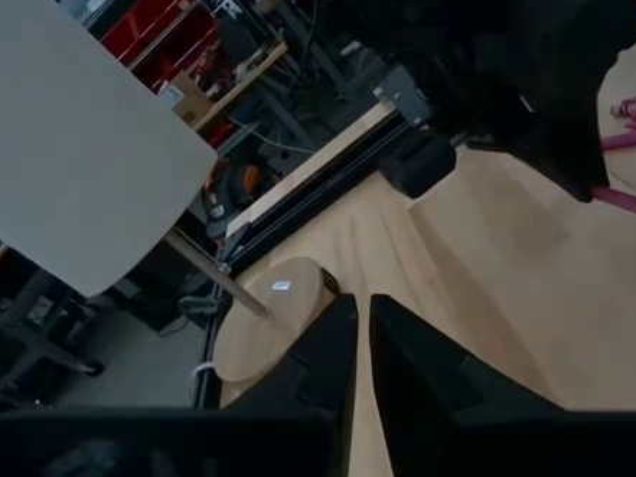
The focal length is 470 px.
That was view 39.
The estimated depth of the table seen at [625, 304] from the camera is 0.25 meters.
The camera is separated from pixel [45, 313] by 3.56 meters.
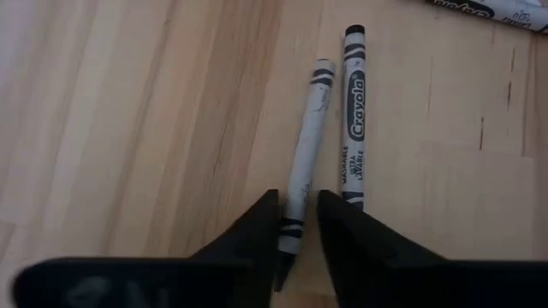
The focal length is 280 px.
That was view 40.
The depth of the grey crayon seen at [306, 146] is 0.09 meters.
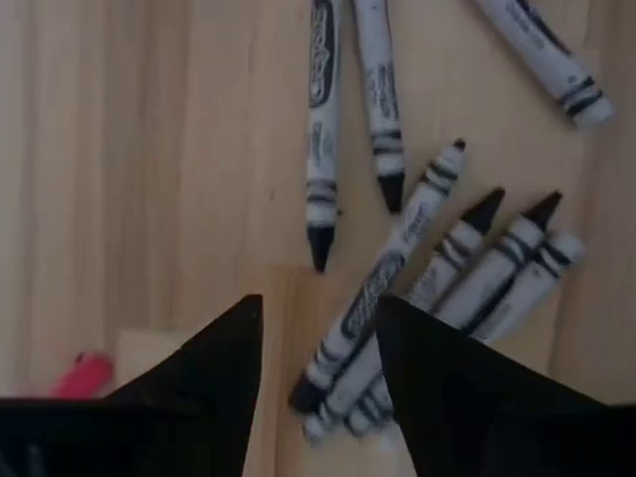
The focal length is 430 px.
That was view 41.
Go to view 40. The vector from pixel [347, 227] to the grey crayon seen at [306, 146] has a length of 0.03 meters.
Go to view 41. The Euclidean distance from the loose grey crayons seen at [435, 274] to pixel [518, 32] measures 0.07 meters.
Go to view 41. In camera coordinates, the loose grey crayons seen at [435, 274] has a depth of 0.12 meters.
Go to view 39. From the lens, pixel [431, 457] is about 0.07 meters away.
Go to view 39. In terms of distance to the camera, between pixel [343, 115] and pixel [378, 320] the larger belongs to pixel [343, 115].
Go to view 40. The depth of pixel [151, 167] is 0.09 meters.
